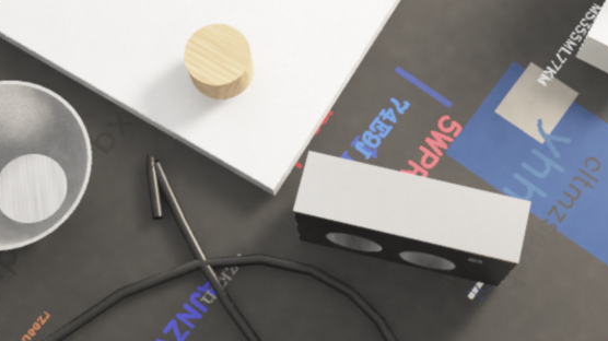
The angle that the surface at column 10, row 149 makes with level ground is 56 deg.
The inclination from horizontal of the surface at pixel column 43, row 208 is 0 deg.
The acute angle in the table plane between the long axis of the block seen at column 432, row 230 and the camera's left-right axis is 14 deg.
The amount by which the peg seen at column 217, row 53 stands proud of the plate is 0.02 m.
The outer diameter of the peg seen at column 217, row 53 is 0.03 m.
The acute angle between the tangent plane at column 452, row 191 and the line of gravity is 90 deg.
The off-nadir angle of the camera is 18 deg.
